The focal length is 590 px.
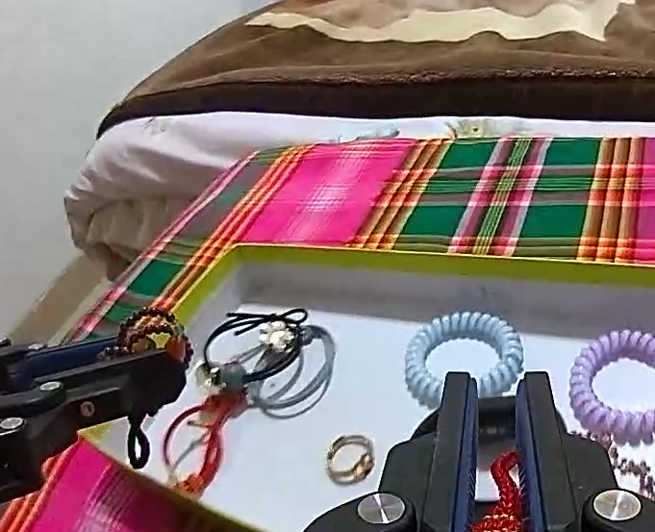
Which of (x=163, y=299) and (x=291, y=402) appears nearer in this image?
(x=291, y=402)

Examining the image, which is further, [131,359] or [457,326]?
[457,326]

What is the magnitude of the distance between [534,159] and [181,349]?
0.277 meters

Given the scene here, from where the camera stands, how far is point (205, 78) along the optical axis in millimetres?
794

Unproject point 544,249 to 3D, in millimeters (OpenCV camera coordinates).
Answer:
(119, -9, 310)

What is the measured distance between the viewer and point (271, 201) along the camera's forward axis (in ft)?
1.508

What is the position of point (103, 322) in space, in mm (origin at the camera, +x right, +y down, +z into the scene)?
(-164, 40, 406)

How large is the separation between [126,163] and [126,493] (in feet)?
1.961

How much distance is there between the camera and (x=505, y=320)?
10.92 inches

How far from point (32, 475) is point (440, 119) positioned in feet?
1.696

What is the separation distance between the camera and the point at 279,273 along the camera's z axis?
353 millimetres

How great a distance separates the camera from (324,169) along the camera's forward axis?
46.8 cm

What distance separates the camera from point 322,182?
45.6cm

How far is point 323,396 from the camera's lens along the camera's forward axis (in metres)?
0.282

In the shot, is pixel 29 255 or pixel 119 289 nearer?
pixel 119 289

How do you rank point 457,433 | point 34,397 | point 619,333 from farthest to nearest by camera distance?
point 619,333, point 34,397, point 457,433

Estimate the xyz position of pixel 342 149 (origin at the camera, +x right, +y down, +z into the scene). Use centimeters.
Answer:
(1.1, -9.4, 48.0)

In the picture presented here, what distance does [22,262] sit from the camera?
1.432 meters

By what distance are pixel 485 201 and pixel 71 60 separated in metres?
1.490

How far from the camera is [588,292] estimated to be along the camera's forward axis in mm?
247

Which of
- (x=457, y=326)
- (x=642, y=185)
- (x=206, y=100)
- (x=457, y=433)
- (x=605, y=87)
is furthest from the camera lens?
(x=206, y=100)

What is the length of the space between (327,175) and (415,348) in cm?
21.8

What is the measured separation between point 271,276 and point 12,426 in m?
0.227
